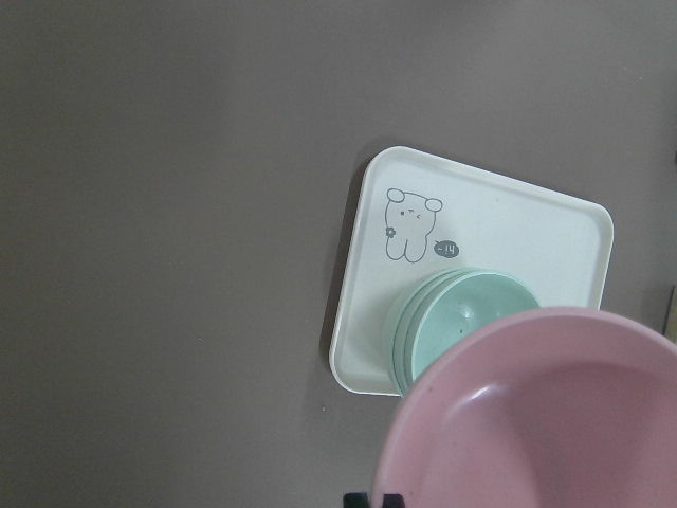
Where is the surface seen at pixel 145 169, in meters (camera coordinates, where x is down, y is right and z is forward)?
(-0.064, -0.142, 0.362)

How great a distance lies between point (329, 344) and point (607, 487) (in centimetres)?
25.5

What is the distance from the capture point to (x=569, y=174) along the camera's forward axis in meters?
0.520

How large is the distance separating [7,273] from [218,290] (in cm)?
14.3

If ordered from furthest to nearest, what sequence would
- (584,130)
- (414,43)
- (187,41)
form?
1. (584,130)
2. (414,43)
3. (187,41)

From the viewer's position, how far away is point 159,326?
37.6 centimetres

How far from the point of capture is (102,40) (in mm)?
344

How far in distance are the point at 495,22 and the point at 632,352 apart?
378 millimetres

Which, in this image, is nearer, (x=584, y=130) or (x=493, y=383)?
(x=493, y=383)

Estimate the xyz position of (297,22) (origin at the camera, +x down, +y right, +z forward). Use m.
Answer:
(-0.188, -0.033, 0.395)

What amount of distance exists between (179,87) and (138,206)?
94mm

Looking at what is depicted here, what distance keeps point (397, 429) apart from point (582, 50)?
0.496m

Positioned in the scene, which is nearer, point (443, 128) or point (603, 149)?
point (443, 128)

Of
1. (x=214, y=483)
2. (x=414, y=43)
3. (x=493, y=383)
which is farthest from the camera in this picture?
(x=414, y=43)

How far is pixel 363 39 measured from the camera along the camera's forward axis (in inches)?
16.45

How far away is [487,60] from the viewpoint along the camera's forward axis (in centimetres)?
46.7

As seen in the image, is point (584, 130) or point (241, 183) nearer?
point (241, 183)

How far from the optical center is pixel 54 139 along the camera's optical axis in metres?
0.338

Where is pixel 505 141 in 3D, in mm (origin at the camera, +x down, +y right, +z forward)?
(-114, 163, 484)

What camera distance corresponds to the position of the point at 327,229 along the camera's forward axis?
0.421 m

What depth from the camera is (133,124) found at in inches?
14.03

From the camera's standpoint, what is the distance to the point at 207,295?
38.8 centimetres

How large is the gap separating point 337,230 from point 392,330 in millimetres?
99
